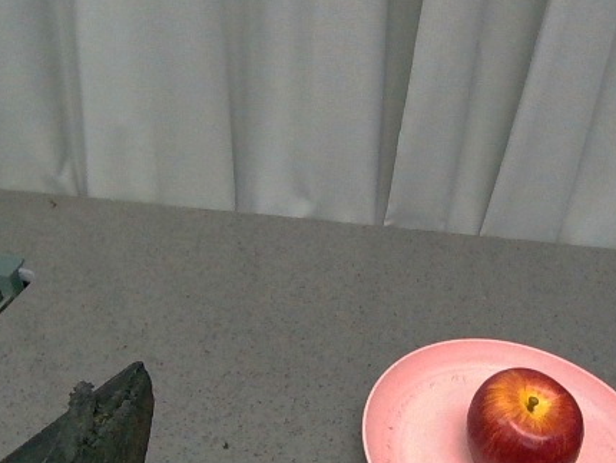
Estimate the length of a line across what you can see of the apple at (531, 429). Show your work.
True span ≈ 7.7 cm
Edges: (467, 429), (583, 429)
Apparent span = 583 - 467 = 116 px
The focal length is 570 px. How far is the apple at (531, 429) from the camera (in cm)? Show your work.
Depth = focal length · true span / apparent span = 570 · 7.7 / 116 = 37.8 cm
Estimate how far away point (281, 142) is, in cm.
71.8
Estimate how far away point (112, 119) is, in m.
0.718
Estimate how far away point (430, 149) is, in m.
0.687
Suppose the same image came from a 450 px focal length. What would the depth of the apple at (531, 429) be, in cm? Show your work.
Depth = focal length · true span / apparent span = 450 · 7.7 / 116 = 29.9 cm
